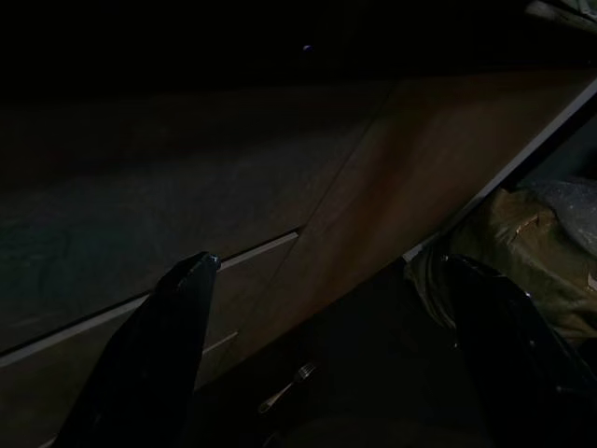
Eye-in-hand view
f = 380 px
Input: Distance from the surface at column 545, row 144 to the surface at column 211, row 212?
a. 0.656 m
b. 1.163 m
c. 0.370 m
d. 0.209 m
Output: b
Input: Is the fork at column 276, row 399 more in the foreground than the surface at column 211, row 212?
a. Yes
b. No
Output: b
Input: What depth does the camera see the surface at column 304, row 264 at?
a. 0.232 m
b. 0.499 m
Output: b
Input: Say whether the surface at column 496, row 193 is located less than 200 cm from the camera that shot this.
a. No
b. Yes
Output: b
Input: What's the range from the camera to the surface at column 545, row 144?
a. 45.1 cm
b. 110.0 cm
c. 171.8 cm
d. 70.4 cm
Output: b
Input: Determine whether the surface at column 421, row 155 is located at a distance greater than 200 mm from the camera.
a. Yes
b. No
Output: a
